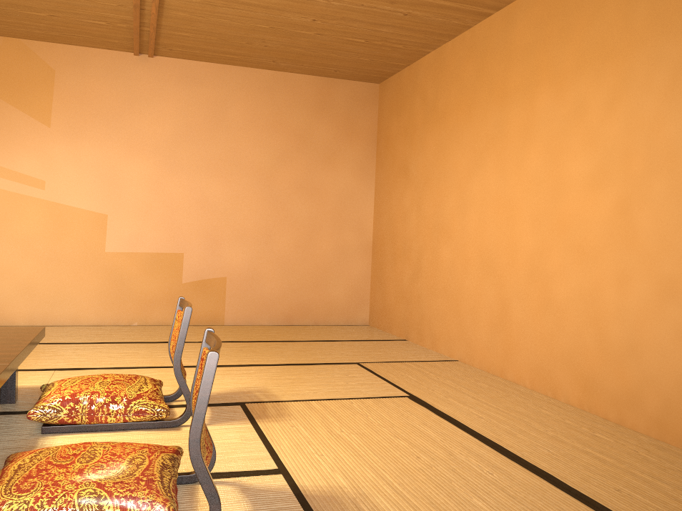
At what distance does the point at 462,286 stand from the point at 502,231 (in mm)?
659

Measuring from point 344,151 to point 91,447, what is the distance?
15.8 ft

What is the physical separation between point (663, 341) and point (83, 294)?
4766 mm

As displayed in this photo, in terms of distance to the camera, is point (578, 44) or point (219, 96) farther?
point (219, 96)

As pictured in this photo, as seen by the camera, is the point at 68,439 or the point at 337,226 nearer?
the point at 68,439

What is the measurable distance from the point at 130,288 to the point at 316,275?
1.79m

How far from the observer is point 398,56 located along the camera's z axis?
5.58m

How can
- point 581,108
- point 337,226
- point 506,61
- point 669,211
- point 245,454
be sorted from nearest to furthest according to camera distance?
point 245,454
point 669,211
point 581,108
point 506,61
point 337,226

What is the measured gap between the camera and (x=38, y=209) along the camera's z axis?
562 cm

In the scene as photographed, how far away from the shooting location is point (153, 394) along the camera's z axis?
2.87 m

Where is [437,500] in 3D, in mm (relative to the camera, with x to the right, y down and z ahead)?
(329, 832, 2129)

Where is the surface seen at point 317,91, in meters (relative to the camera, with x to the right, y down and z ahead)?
(-0.24, -1.63, 6.37)

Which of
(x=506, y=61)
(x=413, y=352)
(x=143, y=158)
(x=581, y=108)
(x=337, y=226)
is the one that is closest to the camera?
(x=581, y=108)

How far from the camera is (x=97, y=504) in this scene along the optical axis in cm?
169

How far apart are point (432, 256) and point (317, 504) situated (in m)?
3.42

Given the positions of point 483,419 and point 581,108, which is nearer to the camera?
point 483,419

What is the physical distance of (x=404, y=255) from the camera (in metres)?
5.82

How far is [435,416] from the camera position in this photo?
3.19 m

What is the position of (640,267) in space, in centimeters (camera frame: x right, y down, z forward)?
(146, 6, 310)

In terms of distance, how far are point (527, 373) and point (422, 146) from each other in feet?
7.69

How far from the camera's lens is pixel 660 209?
2.99 metres

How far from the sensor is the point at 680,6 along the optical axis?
9.64 feet

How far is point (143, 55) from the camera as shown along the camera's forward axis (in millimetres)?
5857
